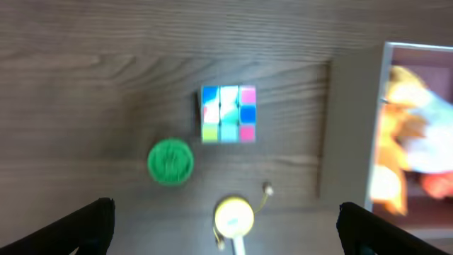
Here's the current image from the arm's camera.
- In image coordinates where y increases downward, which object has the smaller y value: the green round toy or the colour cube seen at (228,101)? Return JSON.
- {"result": "the colour cube"}
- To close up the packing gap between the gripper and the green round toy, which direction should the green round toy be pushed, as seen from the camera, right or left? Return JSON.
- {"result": "right"}
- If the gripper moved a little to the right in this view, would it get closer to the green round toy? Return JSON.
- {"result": "no"}
